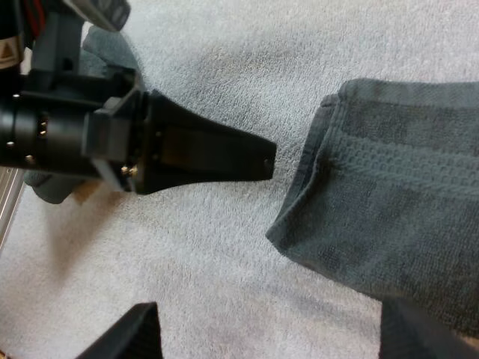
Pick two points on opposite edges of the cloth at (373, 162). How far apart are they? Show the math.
Actual size ≈ 15.8 cm
Opposite edges: (373, 80), (373, 296)
Apparent size = 296 - 80 = 216 px
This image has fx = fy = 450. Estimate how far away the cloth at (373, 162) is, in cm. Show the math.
Depth = focal length · actual size / apparent size = 450 · 15.8 / 216 = 32.9 cm
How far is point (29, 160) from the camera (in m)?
0.245
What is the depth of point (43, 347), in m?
0.505
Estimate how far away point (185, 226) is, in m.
0.422
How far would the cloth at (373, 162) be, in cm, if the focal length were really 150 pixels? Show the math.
Depth = focal length · actual size / apparent size = 150 · 15.8 / 216 = 11.0 cm
